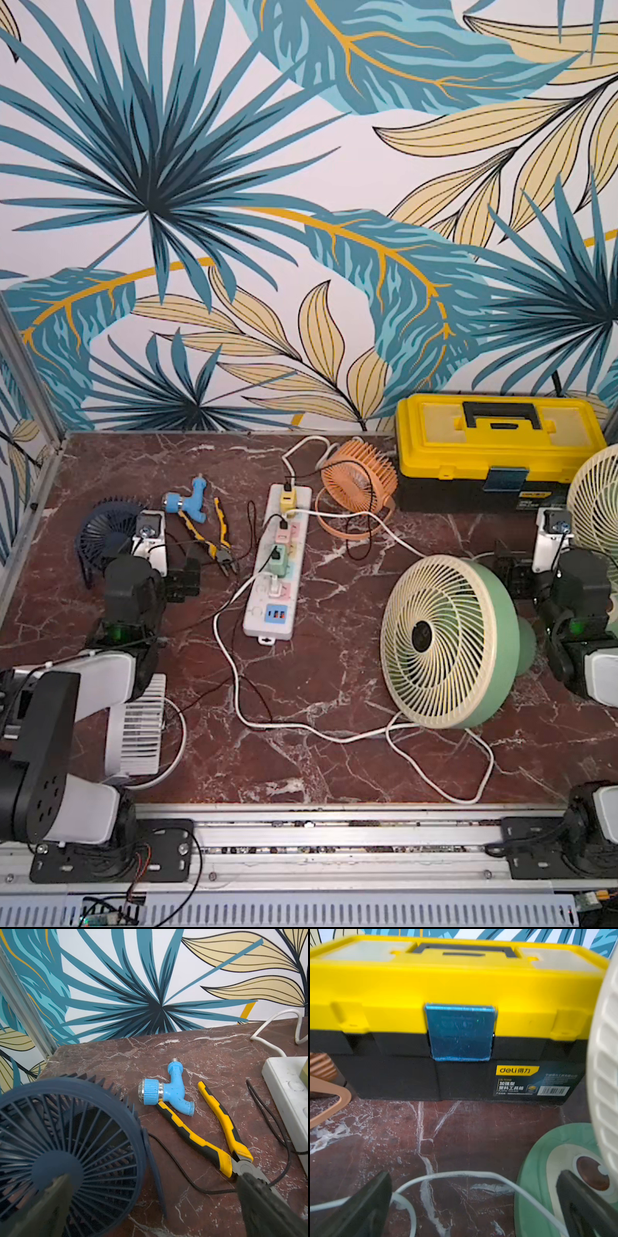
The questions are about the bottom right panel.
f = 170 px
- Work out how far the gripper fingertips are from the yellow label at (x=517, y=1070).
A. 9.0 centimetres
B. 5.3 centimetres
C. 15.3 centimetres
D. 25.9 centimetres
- C
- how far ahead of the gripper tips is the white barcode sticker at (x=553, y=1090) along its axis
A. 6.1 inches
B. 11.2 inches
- A
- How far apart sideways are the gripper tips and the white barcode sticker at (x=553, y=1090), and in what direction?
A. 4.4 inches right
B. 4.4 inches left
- A
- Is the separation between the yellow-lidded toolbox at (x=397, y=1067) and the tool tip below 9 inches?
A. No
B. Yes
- B
